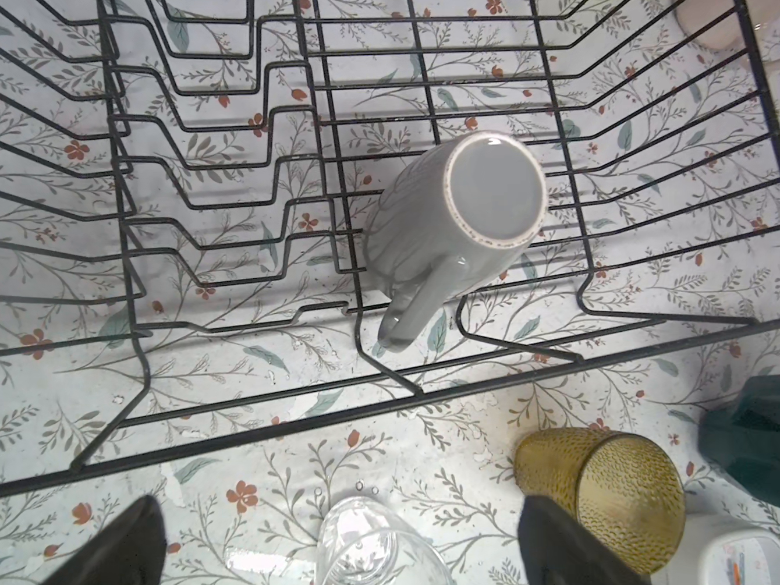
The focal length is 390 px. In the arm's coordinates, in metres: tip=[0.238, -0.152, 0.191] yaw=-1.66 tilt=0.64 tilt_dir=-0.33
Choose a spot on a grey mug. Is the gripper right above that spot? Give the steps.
Grey mug: pixel (456, 222)
Where the gripper would land: (309, 414)
Offset right in the image ~ 0.056 m
Offset up in the image ~ 0.091 m
Image right, in the arm's axes = (cos(yaw), sin(yaw)) = (cos(-1.66), sin(-1.66)) = (-0.089, -0.996)
Image up, in the arm's axes = (-sin(yaw), cos(yaw)) = (0.996, -0.089)
Move = offset right * image right + offset up * image up = 0.056 * (-0.089, -0.996) + 0.091 * (0.996, -0.089) = (0.086, -0.064) m
Goal = tip + move = (0.238, -0.152) + (0.086, -0.064) = (0.324, -0.216) m
Distance to move = sqrt(0.086**2 + (-0.064)**2) = 0.107 m
Lined up (within 0.02 m)? 0.107 >= 0.02, so no
